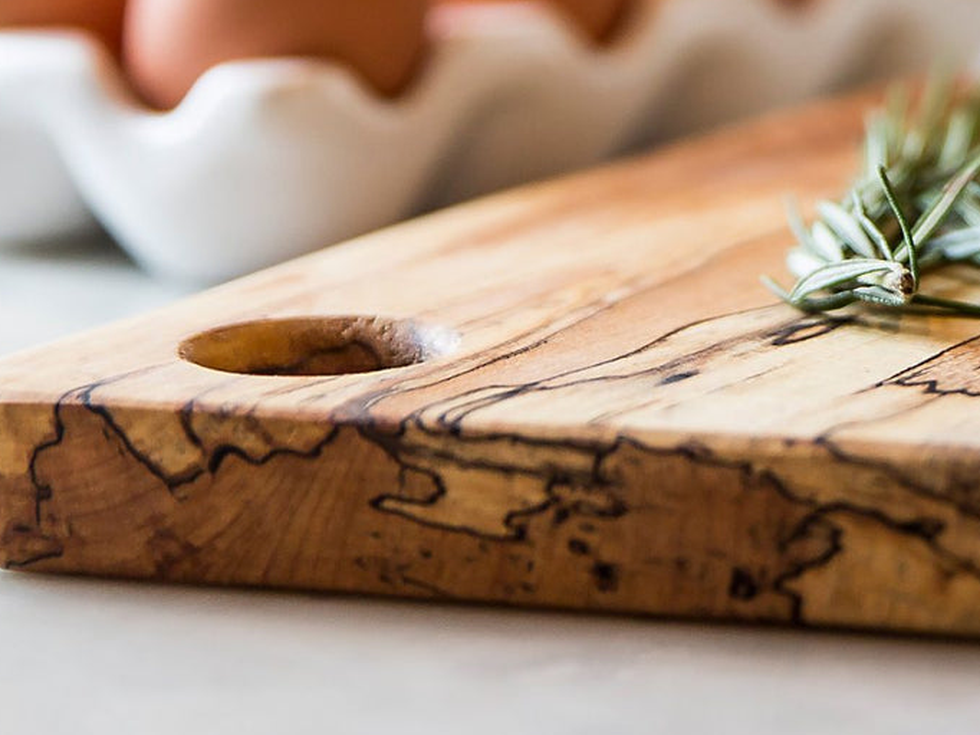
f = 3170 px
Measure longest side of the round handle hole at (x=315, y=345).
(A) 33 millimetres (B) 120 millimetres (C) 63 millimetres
(A)
